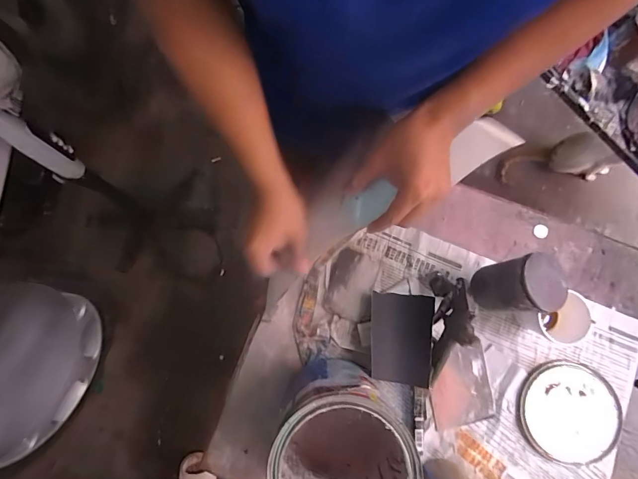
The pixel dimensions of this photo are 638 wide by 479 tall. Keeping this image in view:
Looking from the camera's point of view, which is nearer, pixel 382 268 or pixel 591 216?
pixel 382 268

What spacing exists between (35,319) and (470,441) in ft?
3.964

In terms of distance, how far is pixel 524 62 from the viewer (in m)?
0.355

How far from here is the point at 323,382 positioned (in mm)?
482

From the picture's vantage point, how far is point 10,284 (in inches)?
38.71

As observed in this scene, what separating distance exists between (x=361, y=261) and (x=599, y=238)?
42.4 centimetres

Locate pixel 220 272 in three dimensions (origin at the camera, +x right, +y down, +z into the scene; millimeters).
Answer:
(-377, 126, 1371)

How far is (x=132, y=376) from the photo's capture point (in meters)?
1.326

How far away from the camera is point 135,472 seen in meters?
1.224

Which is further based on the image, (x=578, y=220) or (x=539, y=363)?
(x=578, y=220)

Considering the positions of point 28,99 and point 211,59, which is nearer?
point 211,59

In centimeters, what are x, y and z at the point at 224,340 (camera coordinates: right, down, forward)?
(-35.8, 38.4, 136.1)

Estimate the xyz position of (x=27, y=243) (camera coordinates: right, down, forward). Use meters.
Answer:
(-0.842, 0.011, 1.035)

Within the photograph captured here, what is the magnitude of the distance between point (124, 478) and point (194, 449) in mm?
230

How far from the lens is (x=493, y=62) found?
0.357 m

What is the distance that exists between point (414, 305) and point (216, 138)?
115.8cm

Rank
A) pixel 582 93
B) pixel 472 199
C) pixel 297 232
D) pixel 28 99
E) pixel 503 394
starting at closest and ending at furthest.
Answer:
pixel 297 232 < pixel 503 394 < pixel 472 199 < pixel 582 93 < pixel 28 99

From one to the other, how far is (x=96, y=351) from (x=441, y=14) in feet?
4.844

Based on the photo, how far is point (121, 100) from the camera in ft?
4.396

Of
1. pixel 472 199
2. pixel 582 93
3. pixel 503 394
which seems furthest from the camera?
pixel 582 93

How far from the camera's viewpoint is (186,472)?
1217 mm

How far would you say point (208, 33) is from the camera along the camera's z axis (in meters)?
0.364

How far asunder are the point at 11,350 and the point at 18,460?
1.132 ft
